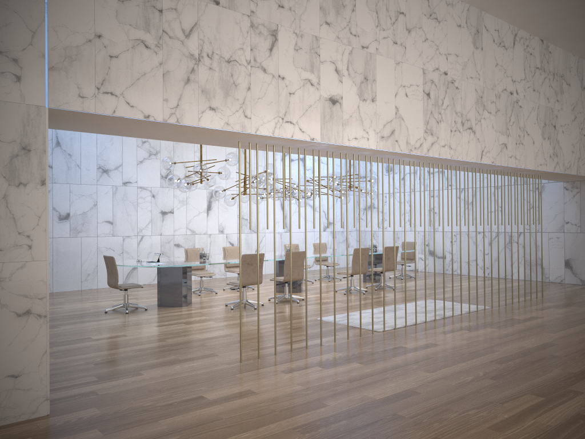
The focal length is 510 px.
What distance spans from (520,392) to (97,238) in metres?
10.3

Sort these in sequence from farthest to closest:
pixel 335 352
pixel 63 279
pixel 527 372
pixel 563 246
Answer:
pixel 563 246
pixel 63 279
pixel 335 352
pixel 527 372

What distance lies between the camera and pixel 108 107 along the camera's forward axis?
14.6 feet

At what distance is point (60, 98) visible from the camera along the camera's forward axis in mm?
4188

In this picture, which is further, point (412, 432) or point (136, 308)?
point (136, 308)

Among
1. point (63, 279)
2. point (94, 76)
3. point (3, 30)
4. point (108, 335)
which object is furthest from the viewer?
point (63, 279)

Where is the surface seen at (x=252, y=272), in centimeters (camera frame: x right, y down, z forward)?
(-73, 97, 918)

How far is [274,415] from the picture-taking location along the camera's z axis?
4045 mm

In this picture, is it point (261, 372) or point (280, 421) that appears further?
point (261, 372)

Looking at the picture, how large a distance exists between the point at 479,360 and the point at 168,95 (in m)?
4.32

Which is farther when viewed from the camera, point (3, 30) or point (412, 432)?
point (3, 30)

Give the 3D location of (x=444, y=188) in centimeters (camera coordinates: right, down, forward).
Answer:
(454, -91, 1511)

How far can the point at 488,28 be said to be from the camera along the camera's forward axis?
27.7 ft

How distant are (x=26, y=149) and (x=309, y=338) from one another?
165 inches

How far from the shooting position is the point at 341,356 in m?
5.83

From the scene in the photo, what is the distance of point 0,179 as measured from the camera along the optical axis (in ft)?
12.8

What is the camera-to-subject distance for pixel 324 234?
1691 centimetres

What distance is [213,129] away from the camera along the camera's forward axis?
517cm

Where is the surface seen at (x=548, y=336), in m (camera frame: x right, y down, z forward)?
(3.40, 1.56, 6.72)

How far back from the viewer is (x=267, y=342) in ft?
21.5

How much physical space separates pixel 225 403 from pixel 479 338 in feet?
12.6

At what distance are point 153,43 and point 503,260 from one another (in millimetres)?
11709

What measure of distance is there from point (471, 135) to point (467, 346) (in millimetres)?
3509
